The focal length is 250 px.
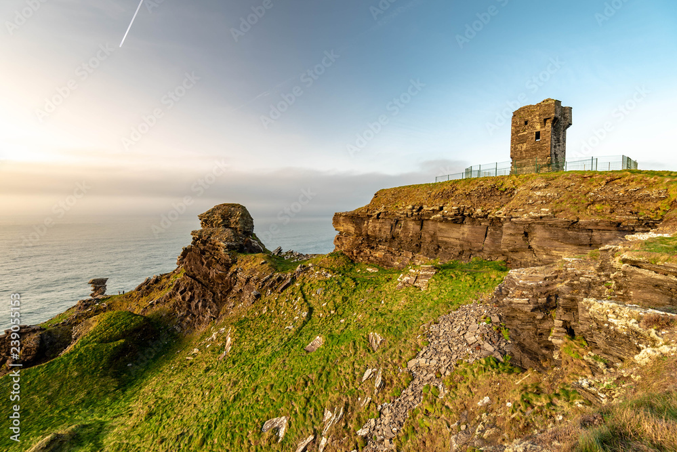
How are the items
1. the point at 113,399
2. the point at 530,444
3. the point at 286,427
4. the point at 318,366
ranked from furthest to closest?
the point at 113,399 > the point at 318,366 > the point at 286,427 > the point at 530,444

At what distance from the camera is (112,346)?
21.1 metres

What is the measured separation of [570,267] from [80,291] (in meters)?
100

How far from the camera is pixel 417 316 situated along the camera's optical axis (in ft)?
51.5

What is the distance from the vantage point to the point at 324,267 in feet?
84.2

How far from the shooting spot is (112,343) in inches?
847

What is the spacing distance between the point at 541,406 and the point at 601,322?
3462 mm

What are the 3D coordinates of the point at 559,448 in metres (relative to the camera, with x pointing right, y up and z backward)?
(4.80, -4.84, -5.33)

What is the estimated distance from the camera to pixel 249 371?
16.1 meters

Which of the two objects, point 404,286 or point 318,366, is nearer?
point 318,366

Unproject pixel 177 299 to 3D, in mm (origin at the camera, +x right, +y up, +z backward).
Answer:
(-17733, -8218, -27252)

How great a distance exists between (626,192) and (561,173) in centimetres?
379

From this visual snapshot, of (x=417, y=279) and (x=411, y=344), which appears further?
(x=417, y=279)

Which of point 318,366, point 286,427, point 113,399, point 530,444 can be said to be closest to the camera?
point 530,444

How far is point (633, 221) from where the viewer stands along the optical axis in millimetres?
13817

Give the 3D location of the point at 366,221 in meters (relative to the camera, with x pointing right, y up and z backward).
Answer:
(3.16, 0.47, -27.12)

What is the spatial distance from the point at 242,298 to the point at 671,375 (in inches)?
1031

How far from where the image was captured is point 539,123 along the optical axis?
95.8 feet

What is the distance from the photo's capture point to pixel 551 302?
34.4 feet

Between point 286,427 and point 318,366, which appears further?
point 318,366

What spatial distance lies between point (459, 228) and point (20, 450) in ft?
103

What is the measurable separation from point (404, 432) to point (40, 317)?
7776 cm

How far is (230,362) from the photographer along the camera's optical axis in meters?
17.9
